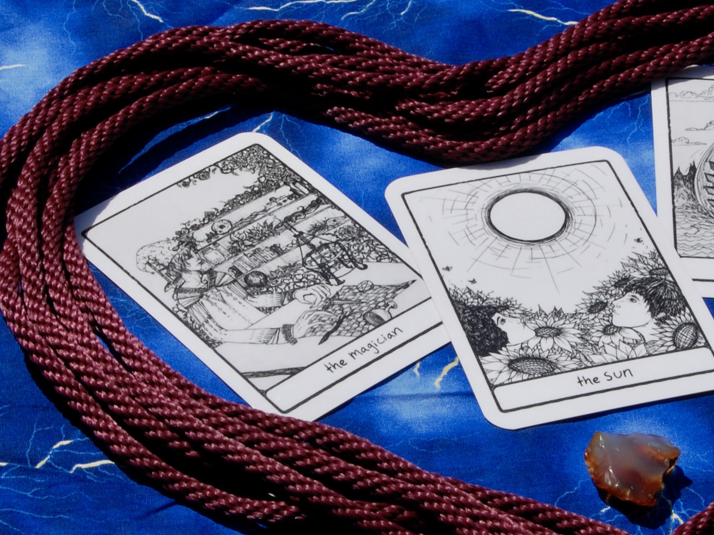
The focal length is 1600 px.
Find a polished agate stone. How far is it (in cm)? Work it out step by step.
Position in the image: (630, 464)
Edge pixels: (583, 458), (674, 466)
Apparent size = √((674 − 583)² + (466 − 458)²) = 91 px
Real size ≈ 2.4 cm
Distance from the camera = focal length × real size / apparent size = 1600 × 2.4 / 91 = 42.2 cm
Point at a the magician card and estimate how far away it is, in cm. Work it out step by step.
Position in the image: (267, 276)
Edge pixels: (111, 198), (425, 354)
Apparent size = √((425 − 111)² + (354 − 198)²) = 351 px
Real size ≈ 10.4 cm
Distance from the camera = focal length × real size / apparent size = 1600 × 10.4 / 351 = 47.4 cm
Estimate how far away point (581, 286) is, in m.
0.473
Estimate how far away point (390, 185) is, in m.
0.498
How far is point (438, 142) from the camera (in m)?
0.500
